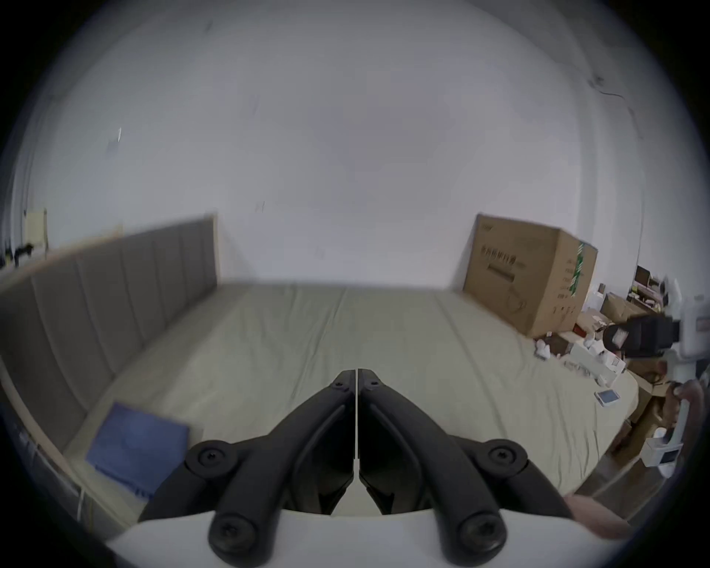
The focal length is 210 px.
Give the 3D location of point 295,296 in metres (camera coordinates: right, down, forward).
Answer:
(-0.274, 0.053, 0.942)

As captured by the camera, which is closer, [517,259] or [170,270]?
[170,270]

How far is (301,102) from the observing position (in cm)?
79.7

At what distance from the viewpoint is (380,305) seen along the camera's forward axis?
933 mm

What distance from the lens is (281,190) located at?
96.1 cm

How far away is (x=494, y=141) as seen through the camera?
37.34 inches

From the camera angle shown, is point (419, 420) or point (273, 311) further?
point (273, 311)

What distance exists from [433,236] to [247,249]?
3.423ft

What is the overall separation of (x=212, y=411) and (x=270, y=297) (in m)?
0.623

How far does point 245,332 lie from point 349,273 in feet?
2.176

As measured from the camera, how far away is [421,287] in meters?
1.238

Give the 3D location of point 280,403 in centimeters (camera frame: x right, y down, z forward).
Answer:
(-16.4, 26.1, 39.8)

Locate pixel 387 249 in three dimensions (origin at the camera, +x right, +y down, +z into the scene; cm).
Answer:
(17.9, -19.6, 113.9)

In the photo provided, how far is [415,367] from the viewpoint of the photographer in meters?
0.549

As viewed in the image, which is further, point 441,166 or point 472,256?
point 472,256

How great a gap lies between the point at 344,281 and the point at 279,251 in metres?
0.388

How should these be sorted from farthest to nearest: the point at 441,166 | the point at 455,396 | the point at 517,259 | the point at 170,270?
the point at 441,166
the point at 517,259
the point at 170,270
the point at 455,396

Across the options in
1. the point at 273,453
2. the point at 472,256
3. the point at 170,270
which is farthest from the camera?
the point at 472,256

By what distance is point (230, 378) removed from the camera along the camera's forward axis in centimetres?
43.5

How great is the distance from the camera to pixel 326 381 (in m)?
0.480

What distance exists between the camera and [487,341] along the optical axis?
2.253 ft

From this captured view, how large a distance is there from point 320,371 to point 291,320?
291mm

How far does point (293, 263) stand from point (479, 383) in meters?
0.999
